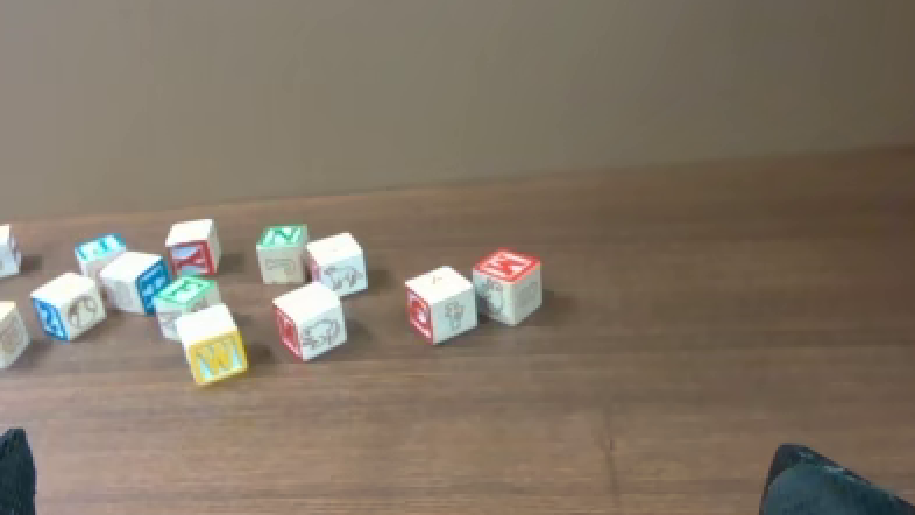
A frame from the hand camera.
[request] Forward distance along the gripper's pointing direction, fingertips to the pale whitish wooden letter cube at (443, 308)? No need to be exact.
[reply] 12 inches.
[request] distance left right from fingers to the pale whitish wooden letter cube at (443, 308)? No need to be exact.
[reply] 1 inch right to line up with the pale whitish wooden letter cube at (443, 308).
